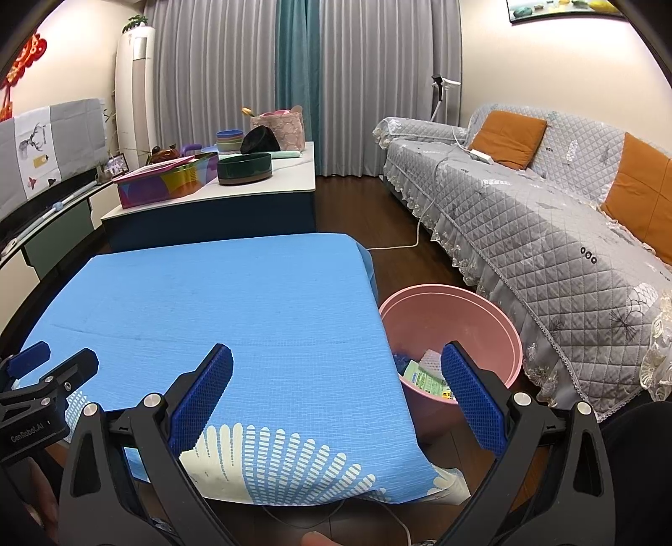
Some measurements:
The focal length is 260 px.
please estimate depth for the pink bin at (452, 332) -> approx. 473 millimeters
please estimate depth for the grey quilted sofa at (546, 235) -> approx. 443 millimeters
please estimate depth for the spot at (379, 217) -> approx. 1472 millimeters
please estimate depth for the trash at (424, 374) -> approx. 482 millimeters
